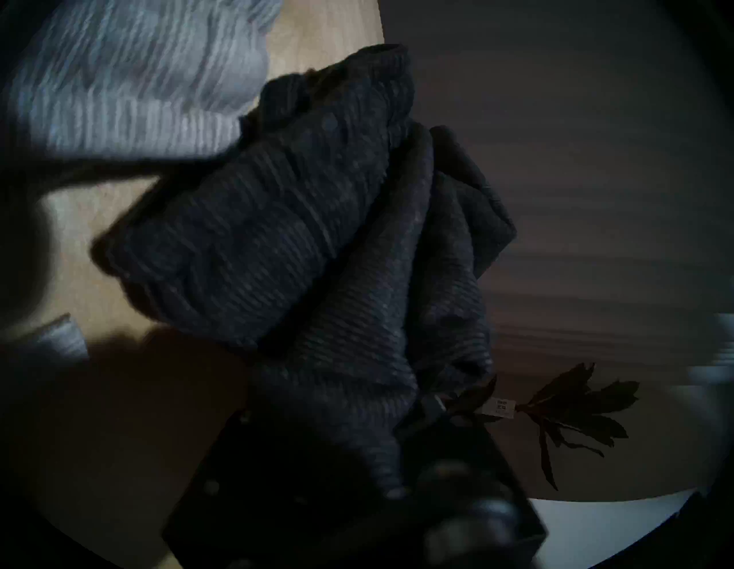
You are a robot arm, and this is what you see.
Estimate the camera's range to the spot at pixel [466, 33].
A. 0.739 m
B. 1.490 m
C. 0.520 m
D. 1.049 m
C
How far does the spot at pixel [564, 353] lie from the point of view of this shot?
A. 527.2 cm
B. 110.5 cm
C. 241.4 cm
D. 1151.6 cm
B
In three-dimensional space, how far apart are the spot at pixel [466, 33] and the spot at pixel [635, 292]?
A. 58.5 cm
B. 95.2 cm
B
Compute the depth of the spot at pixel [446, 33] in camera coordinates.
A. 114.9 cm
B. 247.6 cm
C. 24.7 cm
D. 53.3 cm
D
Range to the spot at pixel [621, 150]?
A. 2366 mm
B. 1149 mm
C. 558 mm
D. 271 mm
C
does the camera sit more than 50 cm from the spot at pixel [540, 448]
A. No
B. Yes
B
